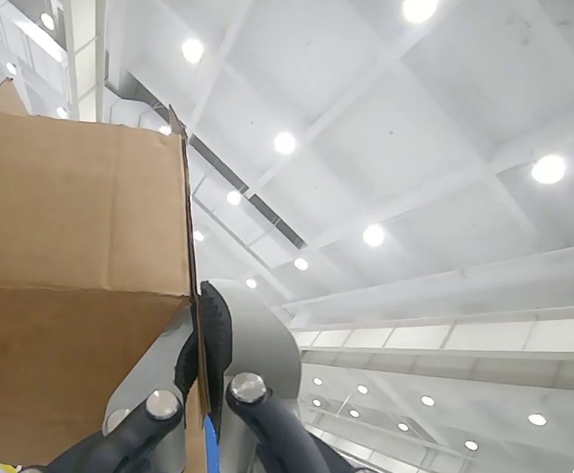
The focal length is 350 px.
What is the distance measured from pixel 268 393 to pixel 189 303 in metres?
0.044

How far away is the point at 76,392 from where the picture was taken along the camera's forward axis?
0.380ft

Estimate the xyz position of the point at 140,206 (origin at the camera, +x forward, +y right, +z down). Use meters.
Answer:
(0.126, -0.054, -0.011)

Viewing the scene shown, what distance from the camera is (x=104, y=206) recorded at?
12.0 centimetres

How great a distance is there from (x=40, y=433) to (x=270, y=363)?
109 mm

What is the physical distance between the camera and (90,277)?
10.1 centimetres

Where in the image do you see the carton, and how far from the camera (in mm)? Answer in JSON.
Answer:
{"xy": [62, 246], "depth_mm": 104}

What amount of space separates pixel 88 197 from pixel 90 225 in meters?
0.013

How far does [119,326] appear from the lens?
0.107m

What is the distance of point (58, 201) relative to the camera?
0.113 metres

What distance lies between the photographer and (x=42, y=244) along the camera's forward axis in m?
0.101

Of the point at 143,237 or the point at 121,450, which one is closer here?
the point at 121,450

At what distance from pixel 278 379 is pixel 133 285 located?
5.4cm

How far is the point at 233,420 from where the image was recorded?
0.074 metres

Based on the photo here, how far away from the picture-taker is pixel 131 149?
14.3 cm

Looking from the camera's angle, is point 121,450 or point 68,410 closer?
point 121,450

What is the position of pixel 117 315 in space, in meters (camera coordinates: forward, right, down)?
(0.105, -0.054, 0.026)
